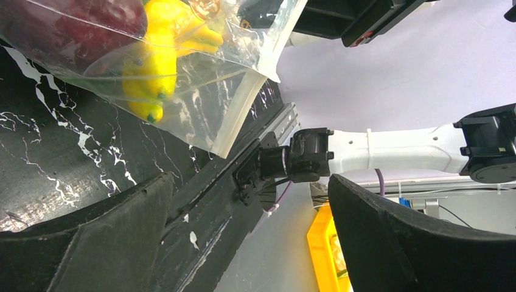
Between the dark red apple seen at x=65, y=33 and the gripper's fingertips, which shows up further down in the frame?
The gripper's fingertips are further down in the frame.

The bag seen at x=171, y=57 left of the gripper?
yep

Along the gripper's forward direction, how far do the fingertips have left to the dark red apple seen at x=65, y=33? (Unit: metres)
Approximately 0.047 m.

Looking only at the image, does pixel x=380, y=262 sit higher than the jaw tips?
Nope.

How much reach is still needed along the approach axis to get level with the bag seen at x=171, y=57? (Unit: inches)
2.5 in from the fingertips.

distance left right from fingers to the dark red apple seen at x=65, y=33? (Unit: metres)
From here, 0.093 m to the left.

